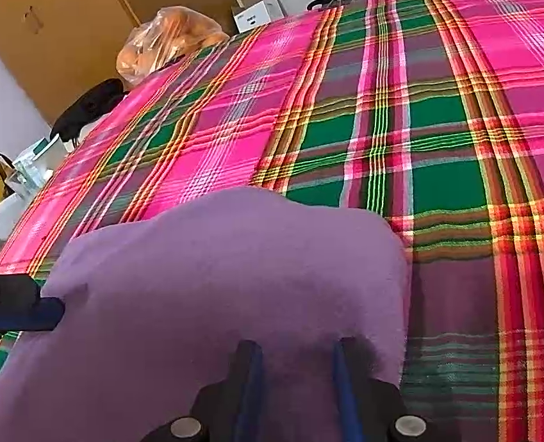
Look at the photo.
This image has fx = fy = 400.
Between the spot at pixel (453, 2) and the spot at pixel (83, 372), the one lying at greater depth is the spot at pixel (453, 2).
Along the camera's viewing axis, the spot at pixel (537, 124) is 18.2 cm out.
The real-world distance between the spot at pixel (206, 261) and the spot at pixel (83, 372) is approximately 8.0 cm.
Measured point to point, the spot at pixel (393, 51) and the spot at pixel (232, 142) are 16.8 cm apart.
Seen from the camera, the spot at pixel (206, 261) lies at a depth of 17.6 cm.
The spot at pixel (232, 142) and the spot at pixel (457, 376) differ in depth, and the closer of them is the spot at pixel (457, 376).
